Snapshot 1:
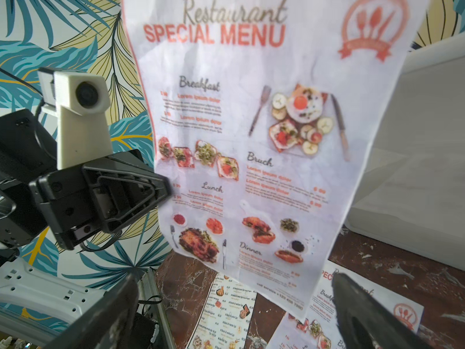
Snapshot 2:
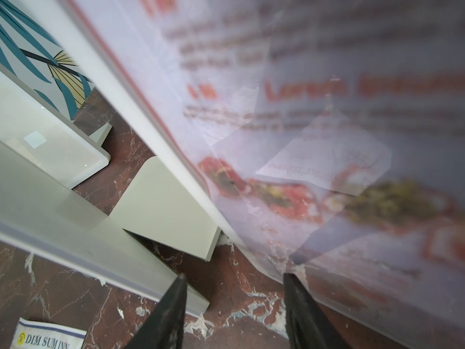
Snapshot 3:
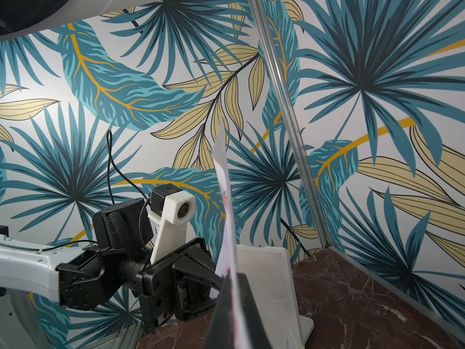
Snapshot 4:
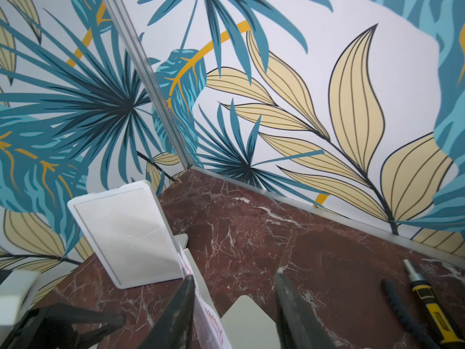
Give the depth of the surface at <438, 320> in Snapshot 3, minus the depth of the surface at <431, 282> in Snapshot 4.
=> 8.2cm
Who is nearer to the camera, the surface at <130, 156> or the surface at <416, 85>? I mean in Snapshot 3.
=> the surface at <416, 85>
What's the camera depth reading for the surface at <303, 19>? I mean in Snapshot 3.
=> 51.4cm
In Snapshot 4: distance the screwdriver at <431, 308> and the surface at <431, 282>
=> 5.9cm
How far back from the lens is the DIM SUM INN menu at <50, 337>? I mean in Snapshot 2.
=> 23.9cm
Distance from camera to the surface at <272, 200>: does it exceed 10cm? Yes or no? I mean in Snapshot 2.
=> no
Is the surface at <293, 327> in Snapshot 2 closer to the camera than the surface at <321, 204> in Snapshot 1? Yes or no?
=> yes
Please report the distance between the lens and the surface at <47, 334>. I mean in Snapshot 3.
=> 66.0cm
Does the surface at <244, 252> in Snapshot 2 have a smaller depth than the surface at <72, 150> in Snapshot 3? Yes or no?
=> yes
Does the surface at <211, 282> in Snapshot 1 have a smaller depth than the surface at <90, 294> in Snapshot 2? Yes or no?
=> no
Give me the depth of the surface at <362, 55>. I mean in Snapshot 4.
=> 28.0cm
